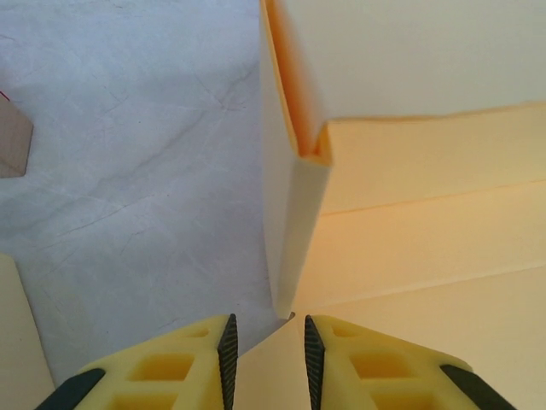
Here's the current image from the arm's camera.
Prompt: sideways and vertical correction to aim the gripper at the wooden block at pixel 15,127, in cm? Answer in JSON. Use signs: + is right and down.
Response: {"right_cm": -11.7, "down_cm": -3.8}

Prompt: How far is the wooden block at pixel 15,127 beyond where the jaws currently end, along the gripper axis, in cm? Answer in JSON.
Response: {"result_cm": 8.6}

